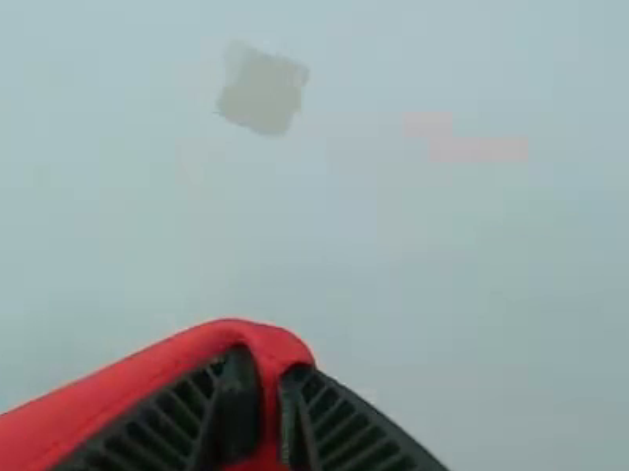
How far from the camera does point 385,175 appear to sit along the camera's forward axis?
550mm

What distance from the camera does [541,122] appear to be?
1.766 ft

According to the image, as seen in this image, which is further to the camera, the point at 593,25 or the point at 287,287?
the point at 287,287

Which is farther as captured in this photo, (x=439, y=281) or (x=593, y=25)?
(x=439, y=281)

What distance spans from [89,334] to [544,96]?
16.30 inches

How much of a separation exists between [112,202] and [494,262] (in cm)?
30.9

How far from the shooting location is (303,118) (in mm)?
533

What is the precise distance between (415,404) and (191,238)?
0.245 meters

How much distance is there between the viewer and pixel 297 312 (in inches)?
23.36

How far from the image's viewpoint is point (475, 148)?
1.786 feet

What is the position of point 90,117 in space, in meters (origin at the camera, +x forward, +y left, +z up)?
(0.533, 0.167, 0.088)

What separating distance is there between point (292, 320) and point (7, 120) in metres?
0.271

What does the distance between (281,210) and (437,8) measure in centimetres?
18.9

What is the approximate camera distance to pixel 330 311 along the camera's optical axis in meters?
0.593

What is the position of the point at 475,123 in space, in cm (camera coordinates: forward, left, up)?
(53.8, -12.2, 8.5)

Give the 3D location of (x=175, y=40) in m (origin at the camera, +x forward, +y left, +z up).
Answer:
(0.512, 0.100, 0.140)

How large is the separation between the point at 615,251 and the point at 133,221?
0.388 metres

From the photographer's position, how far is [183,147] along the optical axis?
1.775ft

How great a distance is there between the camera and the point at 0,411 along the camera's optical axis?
629 millimetres

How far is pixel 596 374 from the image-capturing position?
0.617m
